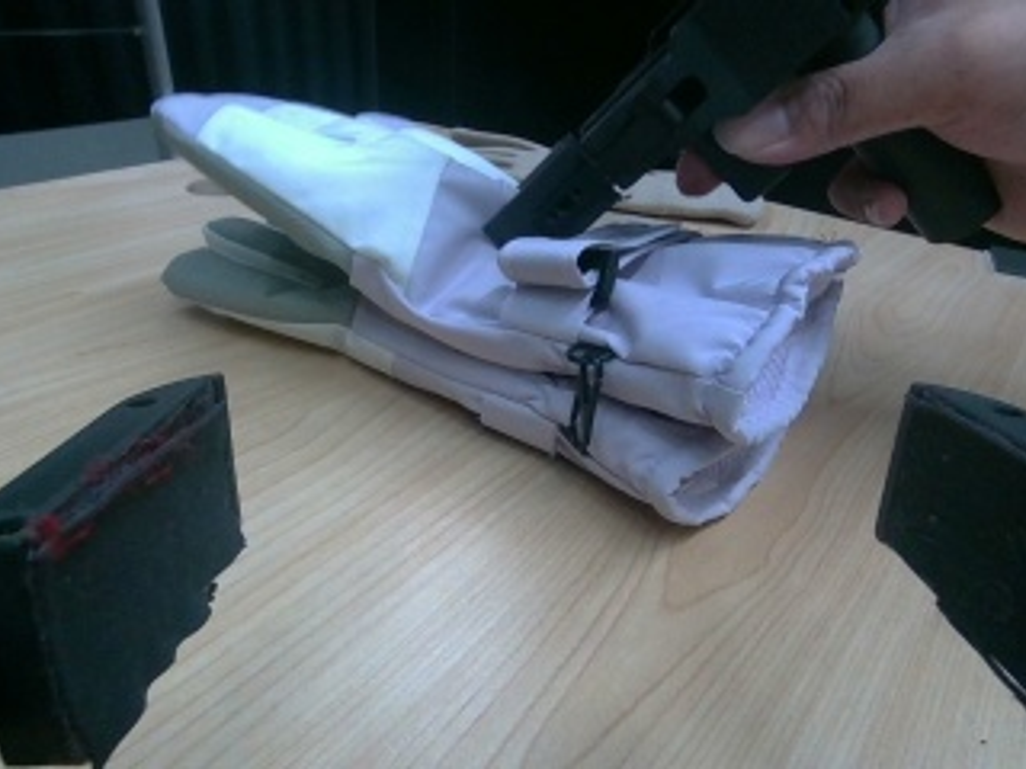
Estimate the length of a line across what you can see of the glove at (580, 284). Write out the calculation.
Real size: about 20.0 cm
Opposite edges: (223, 184), (822, 352)
Size in the image = sqrt((822 - 223)^2 + (352 - 184)^2) = 622 px
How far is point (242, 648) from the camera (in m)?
0.152
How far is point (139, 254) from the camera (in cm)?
34.6
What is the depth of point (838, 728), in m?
0.142
